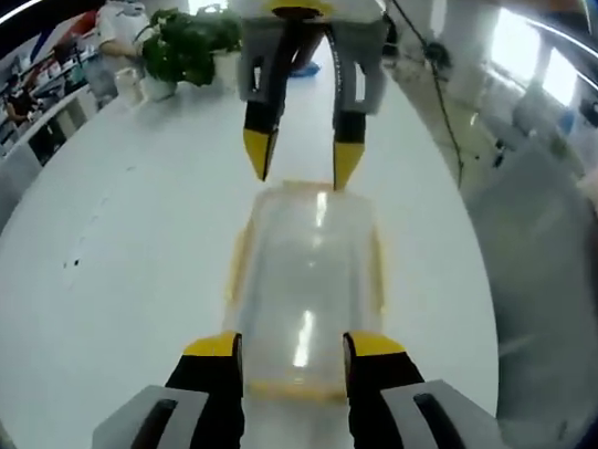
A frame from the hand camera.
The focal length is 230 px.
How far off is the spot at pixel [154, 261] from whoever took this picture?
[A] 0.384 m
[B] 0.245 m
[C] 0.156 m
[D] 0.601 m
B
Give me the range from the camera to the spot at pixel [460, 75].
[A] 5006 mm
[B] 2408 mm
B
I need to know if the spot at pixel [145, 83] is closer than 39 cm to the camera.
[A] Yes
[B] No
B
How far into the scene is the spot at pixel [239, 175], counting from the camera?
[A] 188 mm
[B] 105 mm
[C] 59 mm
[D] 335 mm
D
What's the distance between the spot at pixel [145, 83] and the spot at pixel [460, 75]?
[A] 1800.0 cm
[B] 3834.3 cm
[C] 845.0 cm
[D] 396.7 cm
D
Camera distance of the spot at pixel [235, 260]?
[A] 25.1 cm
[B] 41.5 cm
A
